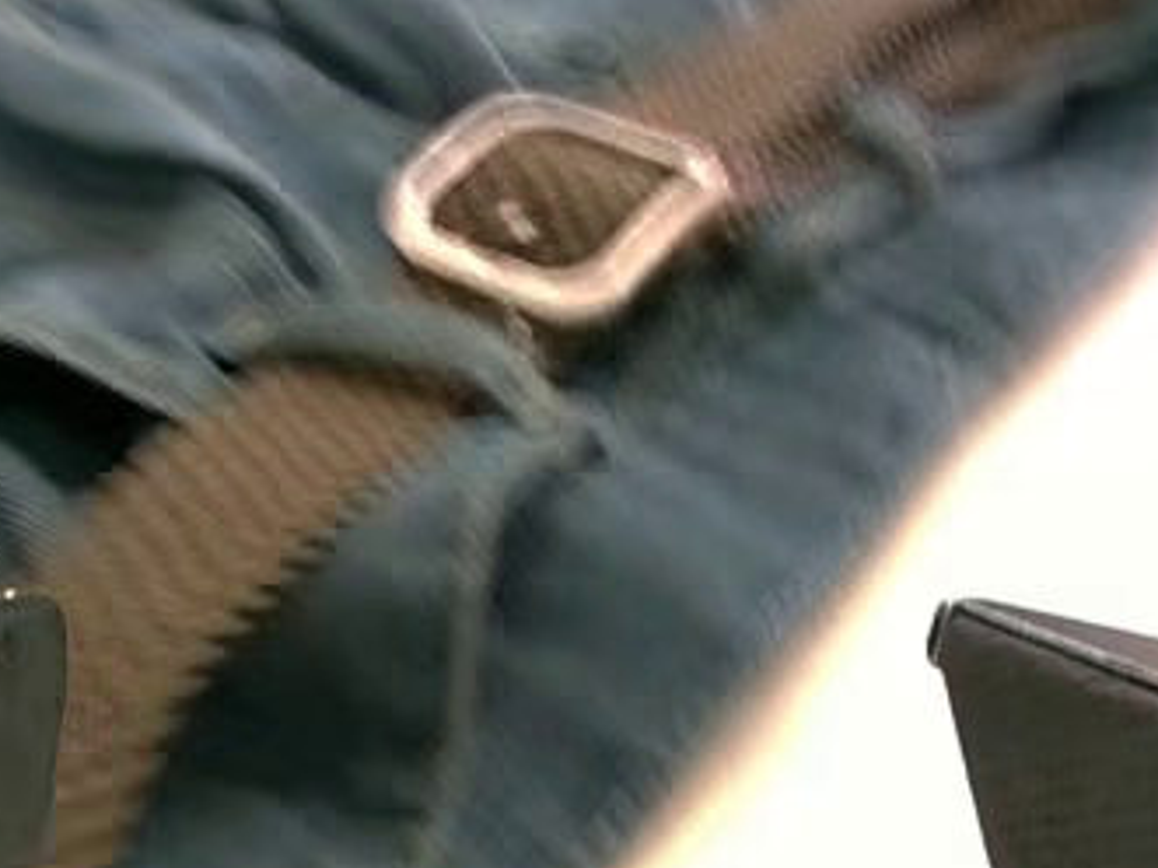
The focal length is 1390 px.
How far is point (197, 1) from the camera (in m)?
0.307
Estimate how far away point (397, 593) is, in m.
0.168
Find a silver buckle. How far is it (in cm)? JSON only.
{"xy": [582, 292], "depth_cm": 22.5}
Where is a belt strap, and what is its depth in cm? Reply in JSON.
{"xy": [544, 211], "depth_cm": 23.9}
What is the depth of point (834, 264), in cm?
24.8
